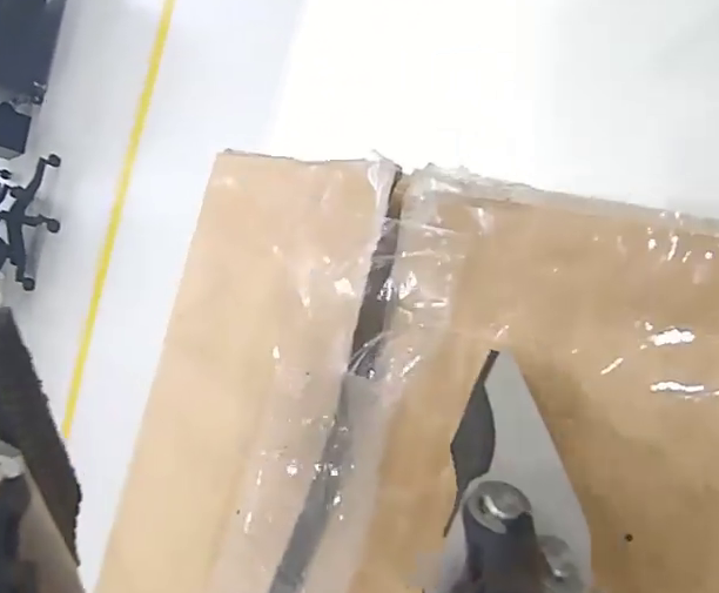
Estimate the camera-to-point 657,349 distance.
Approx. 0.120 metres.

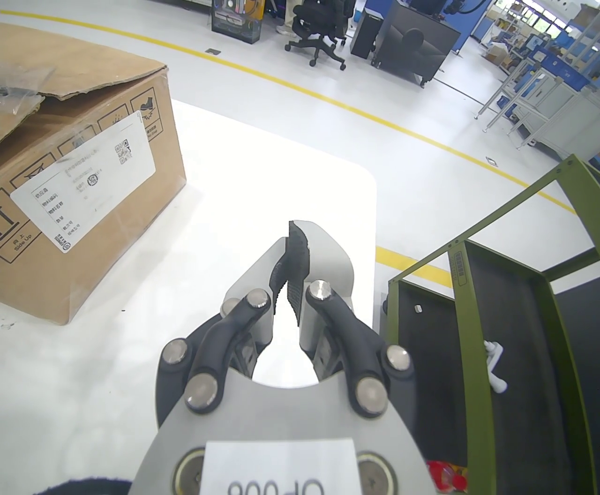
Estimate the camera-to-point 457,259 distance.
Approx. 0.637 metres.

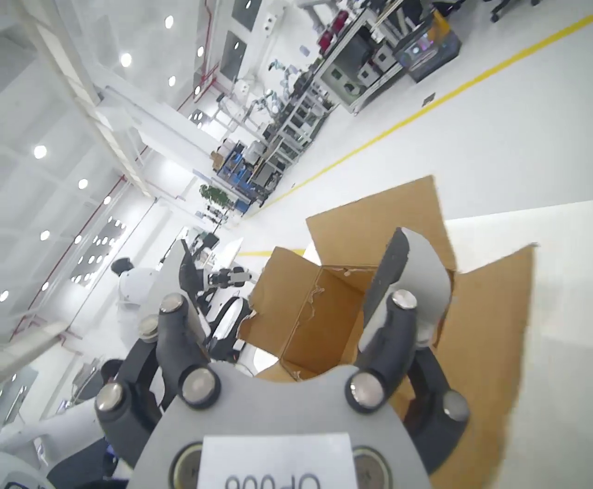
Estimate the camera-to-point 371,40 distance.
Approx. 2.820 metres.

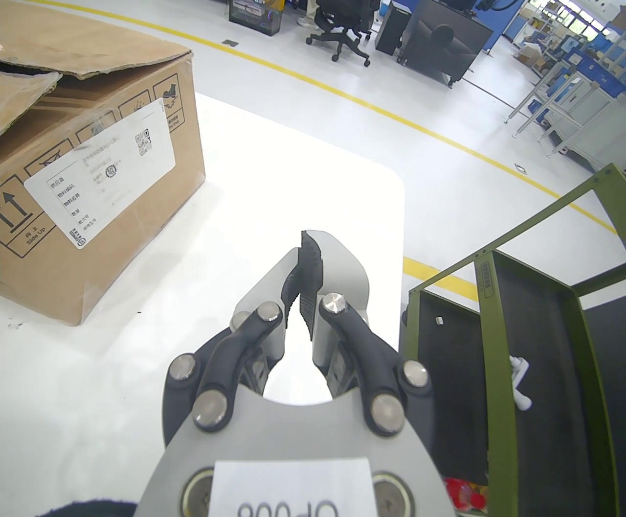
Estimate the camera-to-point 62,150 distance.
Approx. 0.144 metres.

